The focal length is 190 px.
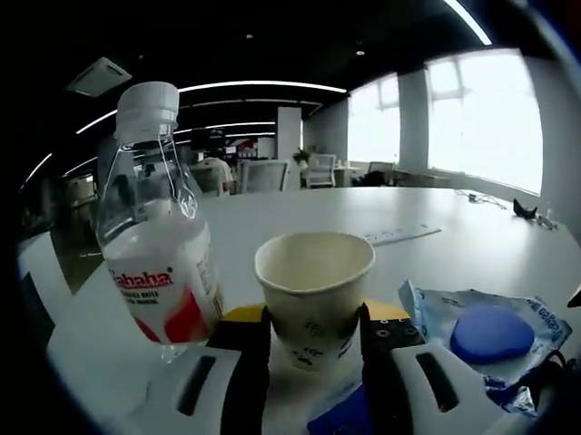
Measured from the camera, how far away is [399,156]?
2822mm

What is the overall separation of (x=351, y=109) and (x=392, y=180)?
2.40 meters

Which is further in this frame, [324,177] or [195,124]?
[195,124]

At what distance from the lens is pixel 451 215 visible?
502 mm

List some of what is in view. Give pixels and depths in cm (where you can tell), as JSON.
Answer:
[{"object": "water bottle", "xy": [160, 227]}, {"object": "paper cup", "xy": [314, 294], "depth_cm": 7.5}]

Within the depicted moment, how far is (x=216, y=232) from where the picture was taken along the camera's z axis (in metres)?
0.37

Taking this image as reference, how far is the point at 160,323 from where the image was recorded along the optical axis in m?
0.05

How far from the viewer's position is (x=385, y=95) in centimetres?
284.2

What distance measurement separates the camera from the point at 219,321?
81 millimetres

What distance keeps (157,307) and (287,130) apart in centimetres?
575.8

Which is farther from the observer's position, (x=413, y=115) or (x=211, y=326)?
(x=413, y=115)

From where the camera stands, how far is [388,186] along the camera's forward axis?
2.58 meters

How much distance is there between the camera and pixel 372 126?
132.05 inches

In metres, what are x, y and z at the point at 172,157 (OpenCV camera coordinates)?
(-0.055, -0.027, 0.060)

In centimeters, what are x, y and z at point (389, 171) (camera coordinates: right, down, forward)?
(120.8, -77.2, 262.1)

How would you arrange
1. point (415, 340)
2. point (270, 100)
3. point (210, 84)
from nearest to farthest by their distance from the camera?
point (415, 340), point (210, 84), point (270, 100)

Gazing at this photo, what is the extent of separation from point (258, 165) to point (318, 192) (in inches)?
31.35

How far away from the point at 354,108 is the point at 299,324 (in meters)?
4.68
